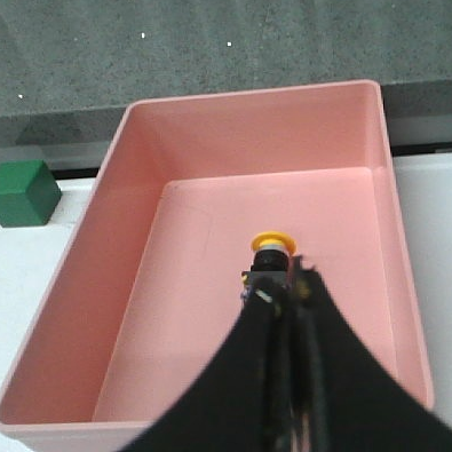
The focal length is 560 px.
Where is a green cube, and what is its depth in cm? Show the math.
Location: (21, 193)
Edges: (19, 162), (22, 226)
Size in pixels = √((22 - 19)² + (226 - 162)²) = 64 px
Actual size ≈ 6.5 cm
Depth = focal length × actual size / size in pixels = 560 × 6.5 / 64 = 56.9 cm
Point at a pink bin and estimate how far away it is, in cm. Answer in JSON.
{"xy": [204, 172], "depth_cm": 58.8}
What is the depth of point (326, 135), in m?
0.550
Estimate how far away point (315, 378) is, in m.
0.077
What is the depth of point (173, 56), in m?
0.625
